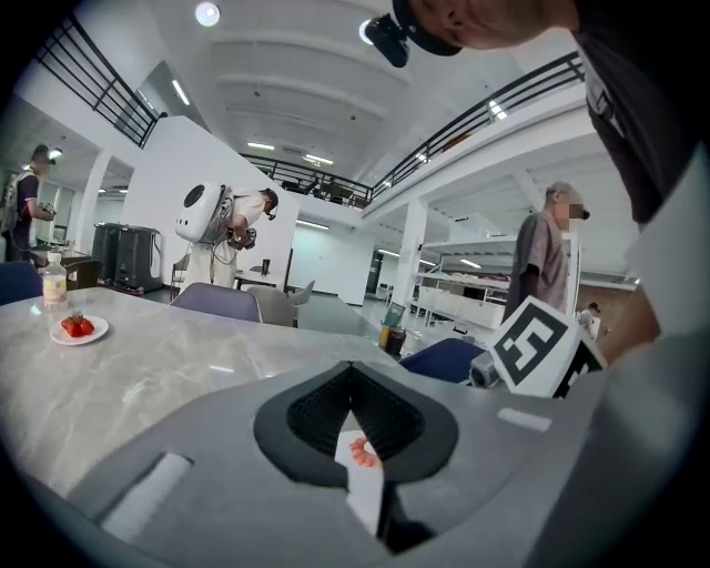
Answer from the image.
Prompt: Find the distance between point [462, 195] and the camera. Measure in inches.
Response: 92.6 inches

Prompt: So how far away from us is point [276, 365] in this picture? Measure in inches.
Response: 13.0 inches

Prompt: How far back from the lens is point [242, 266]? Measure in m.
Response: 2.416 meters

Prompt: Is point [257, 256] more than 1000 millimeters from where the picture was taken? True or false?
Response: true

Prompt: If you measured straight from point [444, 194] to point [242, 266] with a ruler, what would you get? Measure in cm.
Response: 329.7 centimeters

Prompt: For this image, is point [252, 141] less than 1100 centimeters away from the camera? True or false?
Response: true

